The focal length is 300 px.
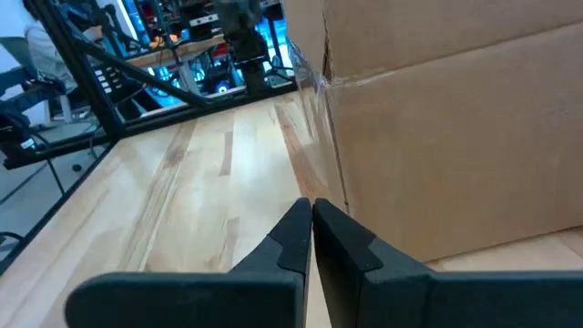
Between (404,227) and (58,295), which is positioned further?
(58,295)

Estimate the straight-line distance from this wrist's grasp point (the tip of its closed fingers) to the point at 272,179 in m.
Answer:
0.27

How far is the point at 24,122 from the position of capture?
633 mm

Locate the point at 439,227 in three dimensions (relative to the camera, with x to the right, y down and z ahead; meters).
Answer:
(0.106, 0.045, 0.211)

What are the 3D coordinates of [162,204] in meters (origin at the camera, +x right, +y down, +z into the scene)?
(-0.167, 0.051, 0.383)

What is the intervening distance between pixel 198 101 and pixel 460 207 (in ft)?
1.83

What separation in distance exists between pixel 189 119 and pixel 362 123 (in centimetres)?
55.6

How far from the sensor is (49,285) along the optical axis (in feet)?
1.00

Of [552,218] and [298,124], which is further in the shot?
[298,124]

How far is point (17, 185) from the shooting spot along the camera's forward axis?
1.854ft

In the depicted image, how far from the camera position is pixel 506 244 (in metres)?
0.23

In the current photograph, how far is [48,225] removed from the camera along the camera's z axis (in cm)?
40.3

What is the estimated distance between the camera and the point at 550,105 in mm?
170

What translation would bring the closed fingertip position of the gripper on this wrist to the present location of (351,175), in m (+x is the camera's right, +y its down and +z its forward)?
(0.026, -0.012, 0.072)

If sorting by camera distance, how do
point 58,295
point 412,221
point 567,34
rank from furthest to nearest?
1. point 58,295
2. point 412,221
3. point 567,34

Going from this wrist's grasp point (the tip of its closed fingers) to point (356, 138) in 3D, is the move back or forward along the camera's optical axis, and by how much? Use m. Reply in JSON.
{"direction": "forward", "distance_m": 0.060}

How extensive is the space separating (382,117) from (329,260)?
0.10 metres

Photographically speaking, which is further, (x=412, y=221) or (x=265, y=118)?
(x=265, y=118)

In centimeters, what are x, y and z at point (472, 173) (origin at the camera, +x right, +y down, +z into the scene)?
(11.7, 0.5, 19.0)

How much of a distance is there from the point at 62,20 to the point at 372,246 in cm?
70.7

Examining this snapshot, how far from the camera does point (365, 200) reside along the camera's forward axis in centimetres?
19.3

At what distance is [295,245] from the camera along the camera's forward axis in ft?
0.23

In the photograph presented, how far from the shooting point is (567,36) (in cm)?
15.2

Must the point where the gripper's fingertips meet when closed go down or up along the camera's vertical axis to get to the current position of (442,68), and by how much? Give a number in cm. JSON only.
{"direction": "up", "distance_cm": 6.9}

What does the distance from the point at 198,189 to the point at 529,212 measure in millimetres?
350

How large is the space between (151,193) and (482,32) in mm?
409

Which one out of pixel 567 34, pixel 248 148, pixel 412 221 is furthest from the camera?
pixel 248 148
